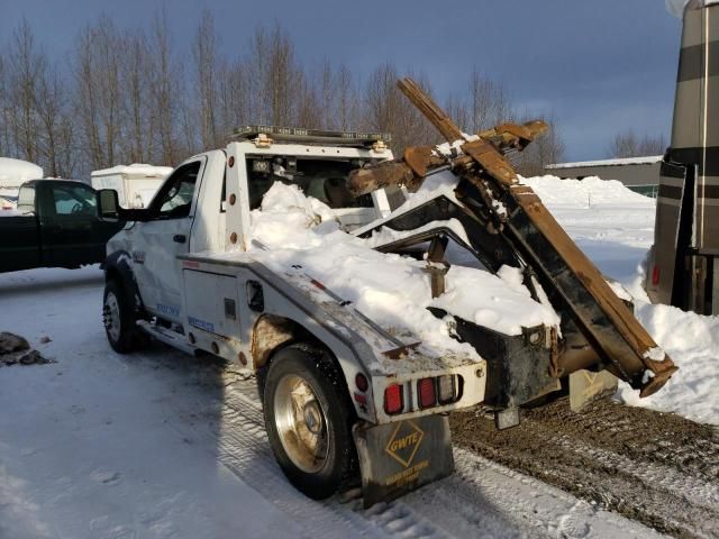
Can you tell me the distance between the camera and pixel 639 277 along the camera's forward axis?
689cm

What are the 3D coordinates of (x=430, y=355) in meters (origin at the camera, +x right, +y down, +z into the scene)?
(0.37, 0.45, 2.96)

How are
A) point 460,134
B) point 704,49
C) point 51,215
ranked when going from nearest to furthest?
point 460,134, point 704,49, point 51,215

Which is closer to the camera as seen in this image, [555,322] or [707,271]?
[555,322]

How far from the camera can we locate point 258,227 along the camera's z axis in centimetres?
445

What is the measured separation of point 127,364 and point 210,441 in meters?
2.52

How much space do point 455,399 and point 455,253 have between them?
152 centimetres

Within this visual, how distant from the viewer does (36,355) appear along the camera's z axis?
6473 millimetres

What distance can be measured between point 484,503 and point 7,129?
117 ft

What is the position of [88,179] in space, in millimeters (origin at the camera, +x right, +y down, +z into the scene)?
(-15635, -5212, 32875)

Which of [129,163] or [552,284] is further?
[129,163]

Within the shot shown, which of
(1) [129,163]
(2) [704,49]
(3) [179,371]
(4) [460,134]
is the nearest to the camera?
(4) [460,134]

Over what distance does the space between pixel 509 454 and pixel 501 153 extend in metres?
2.01

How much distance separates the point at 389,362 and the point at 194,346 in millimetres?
2531

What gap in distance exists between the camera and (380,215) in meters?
5.59

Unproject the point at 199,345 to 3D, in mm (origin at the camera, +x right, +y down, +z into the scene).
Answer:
(-1322, 626, 4711)

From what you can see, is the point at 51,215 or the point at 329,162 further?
the point at 51,215

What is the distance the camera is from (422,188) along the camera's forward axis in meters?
3.93

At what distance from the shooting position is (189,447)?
4.13 meters

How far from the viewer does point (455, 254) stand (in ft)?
13.8

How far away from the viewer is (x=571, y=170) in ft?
181

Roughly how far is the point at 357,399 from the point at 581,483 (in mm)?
1560

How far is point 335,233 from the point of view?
444cm
